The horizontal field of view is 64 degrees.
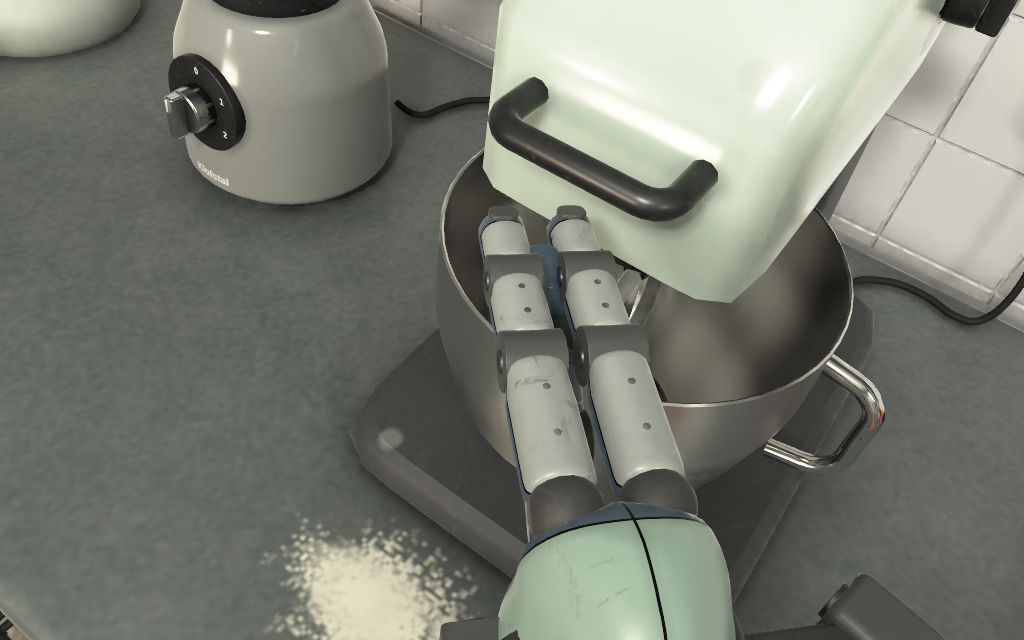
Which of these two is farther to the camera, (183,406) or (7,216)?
(7,216)

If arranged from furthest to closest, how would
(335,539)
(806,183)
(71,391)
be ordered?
1. (71,391)
2. (335,539)
3. (806,183)

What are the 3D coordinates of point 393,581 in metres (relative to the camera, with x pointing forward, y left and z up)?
(0.468, 0.067, -0.148)

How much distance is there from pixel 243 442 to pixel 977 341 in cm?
55.5

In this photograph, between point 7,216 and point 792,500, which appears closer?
point 792,500

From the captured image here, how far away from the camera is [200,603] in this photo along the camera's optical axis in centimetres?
44.8

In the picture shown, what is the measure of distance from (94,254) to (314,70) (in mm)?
212

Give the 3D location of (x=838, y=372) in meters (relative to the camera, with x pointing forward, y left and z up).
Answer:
(0.373, -0.147, -0.024)

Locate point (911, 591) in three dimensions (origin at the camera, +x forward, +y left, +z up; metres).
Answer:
(0.501, -0.242, -0.164)

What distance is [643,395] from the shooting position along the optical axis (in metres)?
0.216

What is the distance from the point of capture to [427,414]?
50.3cm

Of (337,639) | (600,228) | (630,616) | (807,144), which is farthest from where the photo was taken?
(337,639)

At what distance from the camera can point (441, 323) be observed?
0.402 meters

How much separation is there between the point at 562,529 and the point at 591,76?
6.33 inches

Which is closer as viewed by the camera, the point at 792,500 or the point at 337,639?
the point at 337,639

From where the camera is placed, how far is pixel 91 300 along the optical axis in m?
0.579

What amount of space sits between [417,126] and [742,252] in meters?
0.518

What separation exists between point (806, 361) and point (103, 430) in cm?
41.7

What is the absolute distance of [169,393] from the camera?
0.535 metres

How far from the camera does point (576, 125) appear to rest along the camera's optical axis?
0.295m

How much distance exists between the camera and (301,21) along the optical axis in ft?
1.882

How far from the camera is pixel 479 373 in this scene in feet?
1.230

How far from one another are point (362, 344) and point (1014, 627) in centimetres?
44.6
